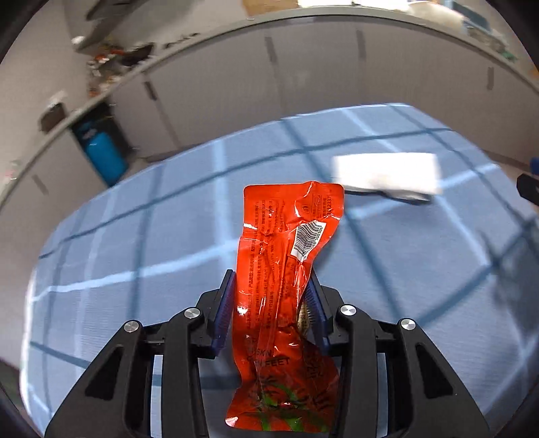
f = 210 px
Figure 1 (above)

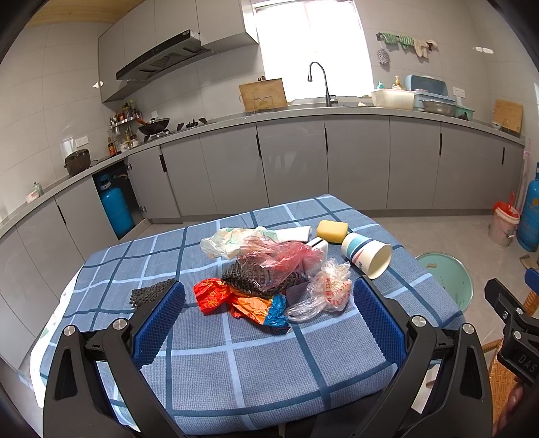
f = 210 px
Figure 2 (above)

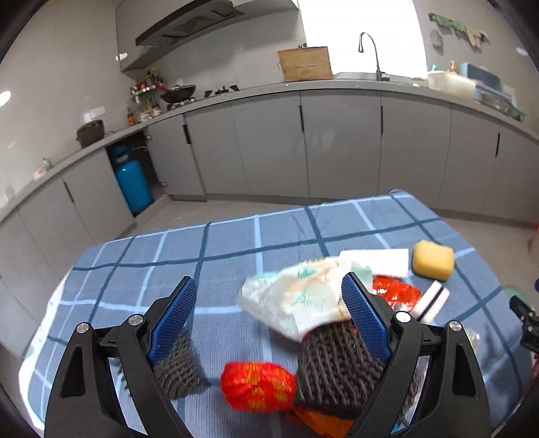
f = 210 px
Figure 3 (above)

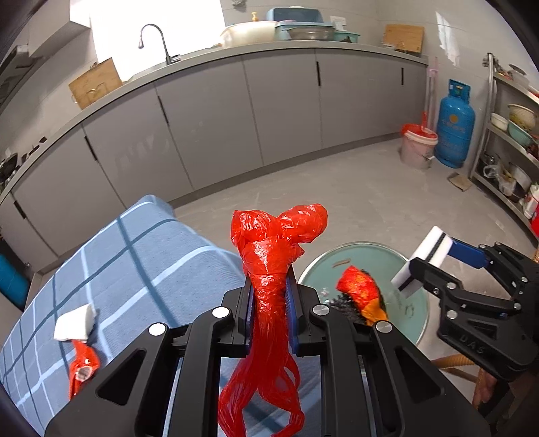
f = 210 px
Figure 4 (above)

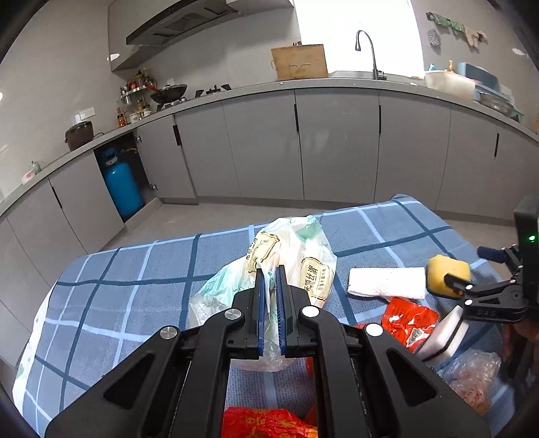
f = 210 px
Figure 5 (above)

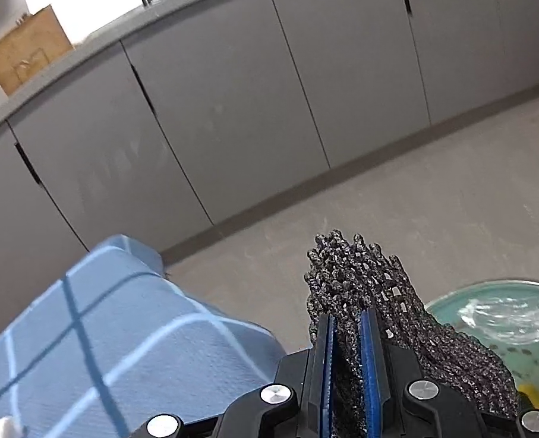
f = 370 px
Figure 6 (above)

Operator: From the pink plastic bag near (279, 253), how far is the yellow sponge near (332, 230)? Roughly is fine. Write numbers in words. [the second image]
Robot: two hundred millimetres
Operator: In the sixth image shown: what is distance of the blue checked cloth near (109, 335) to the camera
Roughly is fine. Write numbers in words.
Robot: two hundred seventy-two millimetres
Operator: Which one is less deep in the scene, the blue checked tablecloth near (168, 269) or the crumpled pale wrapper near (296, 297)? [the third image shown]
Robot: the crumpled pale wrapper
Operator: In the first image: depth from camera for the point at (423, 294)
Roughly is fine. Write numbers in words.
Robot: one hundred ten millimetres
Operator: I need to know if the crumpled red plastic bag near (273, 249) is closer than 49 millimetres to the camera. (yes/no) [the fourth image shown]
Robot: no
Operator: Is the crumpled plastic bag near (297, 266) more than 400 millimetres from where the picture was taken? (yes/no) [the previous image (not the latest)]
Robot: no
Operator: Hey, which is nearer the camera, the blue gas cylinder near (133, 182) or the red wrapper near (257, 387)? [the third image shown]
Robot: the red wrapper
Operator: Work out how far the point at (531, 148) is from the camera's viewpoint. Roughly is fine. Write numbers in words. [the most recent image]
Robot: nine hundred eighty-nine millimetres
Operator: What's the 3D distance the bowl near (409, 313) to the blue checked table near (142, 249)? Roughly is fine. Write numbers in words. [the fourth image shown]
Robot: four hundred forty-three millimetres
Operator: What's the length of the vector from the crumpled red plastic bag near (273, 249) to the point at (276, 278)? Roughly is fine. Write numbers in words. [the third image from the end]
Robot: sixteen millimetres
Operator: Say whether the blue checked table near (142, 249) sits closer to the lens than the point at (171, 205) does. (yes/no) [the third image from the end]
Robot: yes
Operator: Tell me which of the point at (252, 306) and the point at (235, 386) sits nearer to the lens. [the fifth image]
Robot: the point at (252, 306)
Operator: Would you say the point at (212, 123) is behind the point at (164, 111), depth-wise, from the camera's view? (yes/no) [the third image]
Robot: no
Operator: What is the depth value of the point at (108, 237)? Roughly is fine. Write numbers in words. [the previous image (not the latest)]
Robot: one thousand one hundred ninety millimetres
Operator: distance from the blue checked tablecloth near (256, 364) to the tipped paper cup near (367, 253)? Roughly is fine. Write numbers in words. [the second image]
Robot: two hundred fifty millimetres
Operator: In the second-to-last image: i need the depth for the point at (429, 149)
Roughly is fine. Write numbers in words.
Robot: seven hundred ninety-seven millimetres
